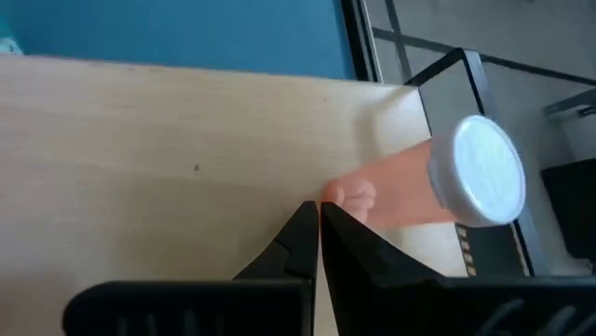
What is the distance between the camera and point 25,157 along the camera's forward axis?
83 millimetres

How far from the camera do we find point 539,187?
2.01 m

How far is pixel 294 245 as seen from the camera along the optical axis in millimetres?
72

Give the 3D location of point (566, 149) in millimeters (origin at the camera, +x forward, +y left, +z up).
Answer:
(2298, -2071, 125)

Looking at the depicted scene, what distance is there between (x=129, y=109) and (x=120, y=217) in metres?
0.03

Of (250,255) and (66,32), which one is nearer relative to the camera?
(250,255)

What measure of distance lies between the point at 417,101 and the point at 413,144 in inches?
1.02

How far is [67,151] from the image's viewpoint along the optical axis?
8.7 centimetres

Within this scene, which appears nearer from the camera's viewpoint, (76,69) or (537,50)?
(76,69)

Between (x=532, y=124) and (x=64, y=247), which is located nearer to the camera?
(x=64, y=247)

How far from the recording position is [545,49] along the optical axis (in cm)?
259.5

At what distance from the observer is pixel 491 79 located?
6.867 ft

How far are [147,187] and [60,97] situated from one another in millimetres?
36

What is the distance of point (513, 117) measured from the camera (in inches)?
82.38

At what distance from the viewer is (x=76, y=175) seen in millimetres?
87

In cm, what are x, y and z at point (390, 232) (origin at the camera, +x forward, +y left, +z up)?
(13.1, -4.1, -2.9)

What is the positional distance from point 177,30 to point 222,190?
0.23 m

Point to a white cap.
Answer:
(438, 188)
